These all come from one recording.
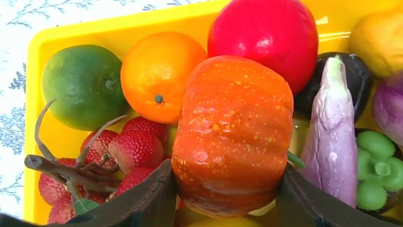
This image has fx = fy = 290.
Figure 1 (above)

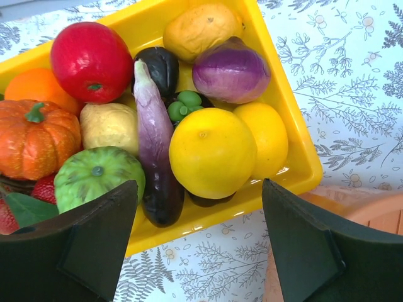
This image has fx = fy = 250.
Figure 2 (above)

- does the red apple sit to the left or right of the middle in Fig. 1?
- Right.
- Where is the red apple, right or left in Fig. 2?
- Left.
